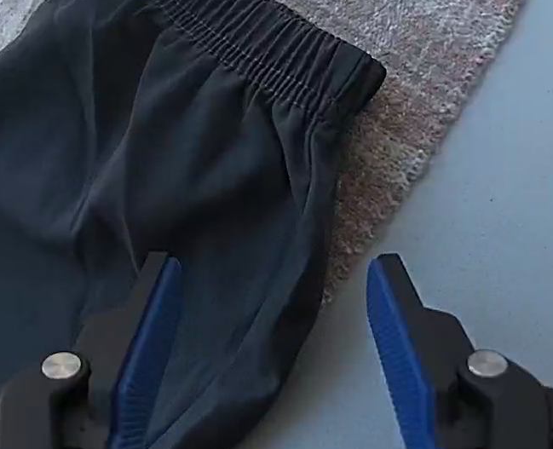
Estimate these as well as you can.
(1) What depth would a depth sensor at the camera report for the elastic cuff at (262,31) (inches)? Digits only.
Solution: 5.7
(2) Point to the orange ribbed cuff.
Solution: can't see any orange ribbed cuff
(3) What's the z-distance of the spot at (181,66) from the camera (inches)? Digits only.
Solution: 5.8
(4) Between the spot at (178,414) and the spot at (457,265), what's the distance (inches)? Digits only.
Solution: 3.7
